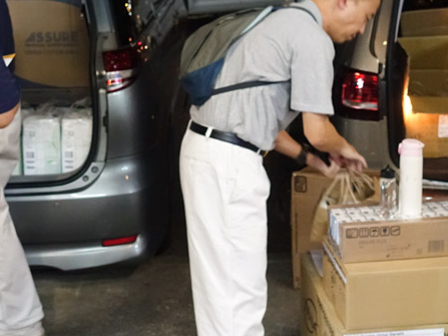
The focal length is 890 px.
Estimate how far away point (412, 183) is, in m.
3.066
